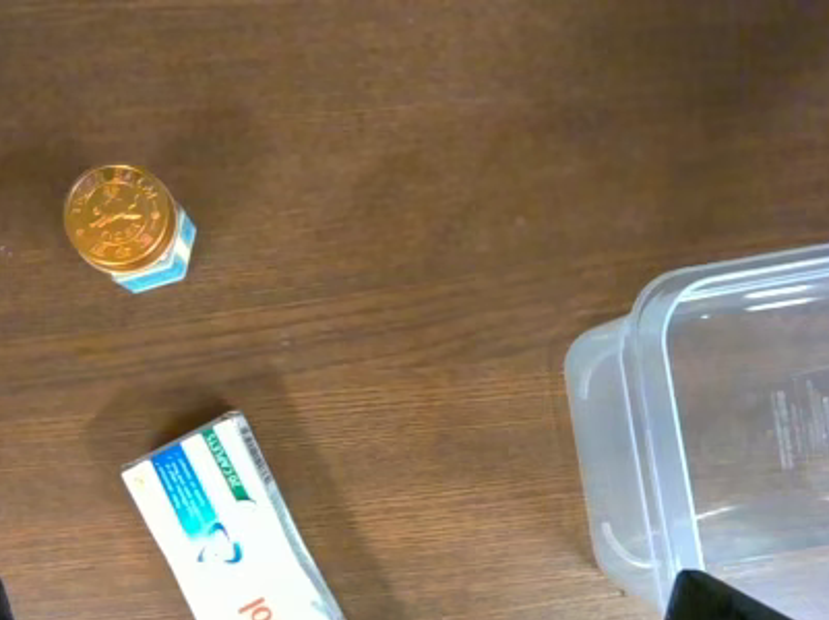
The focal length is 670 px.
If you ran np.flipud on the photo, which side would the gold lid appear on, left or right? Left
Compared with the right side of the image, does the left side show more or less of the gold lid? More
